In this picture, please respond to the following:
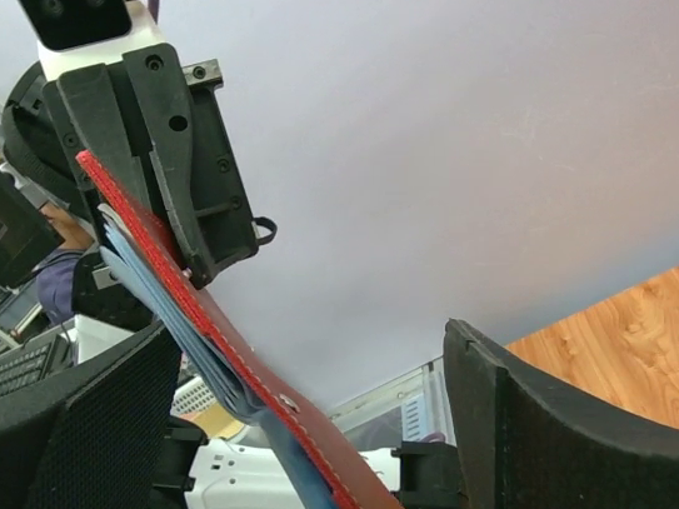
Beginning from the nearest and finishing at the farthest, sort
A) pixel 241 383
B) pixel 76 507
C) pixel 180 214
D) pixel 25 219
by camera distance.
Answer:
pixel 76 507
pixel 241 383
pixel 180 214
pixel 25 219

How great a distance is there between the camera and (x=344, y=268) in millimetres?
735

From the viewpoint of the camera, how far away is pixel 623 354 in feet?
2.005

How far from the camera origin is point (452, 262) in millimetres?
719

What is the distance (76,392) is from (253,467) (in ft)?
1.416

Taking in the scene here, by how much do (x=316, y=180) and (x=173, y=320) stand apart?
557 millimetres

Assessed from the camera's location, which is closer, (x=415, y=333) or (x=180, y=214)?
(x=180, y=214)

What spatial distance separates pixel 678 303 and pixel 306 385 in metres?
0.521

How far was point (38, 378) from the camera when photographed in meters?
0.616

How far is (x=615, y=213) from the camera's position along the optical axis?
0.665 meters

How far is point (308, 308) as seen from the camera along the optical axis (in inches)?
30.41

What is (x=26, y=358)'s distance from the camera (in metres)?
0.687

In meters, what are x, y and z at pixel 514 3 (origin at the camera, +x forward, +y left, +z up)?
(0.561, -0.181, 0.261)

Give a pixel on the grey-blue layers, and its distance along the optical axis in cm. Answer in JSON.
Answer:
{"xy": [185, 322], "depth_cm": 12.3}

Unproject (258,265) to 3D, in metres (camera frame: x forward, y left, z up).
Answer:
(0.740, 0.112, -0.016)

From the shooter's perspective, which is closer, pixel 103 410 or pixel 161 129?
pixel 103 410

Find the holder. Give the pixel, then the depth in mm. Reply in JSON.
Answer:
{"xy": [240, 353], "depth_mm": 119}

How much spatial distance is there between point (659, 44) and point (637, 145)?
0.110 meters

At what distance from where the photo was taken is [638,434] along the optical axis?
73 mm
